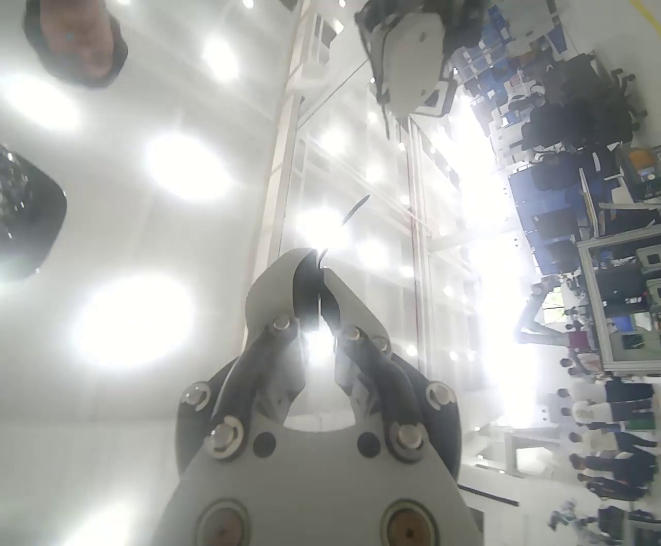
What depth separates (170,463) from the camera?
6.020 ft

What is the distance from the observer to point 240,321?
2.64 m

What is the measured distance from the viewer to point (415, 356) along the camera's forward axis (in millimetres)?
4432

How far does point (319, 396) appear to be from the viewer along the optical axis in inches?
127.57
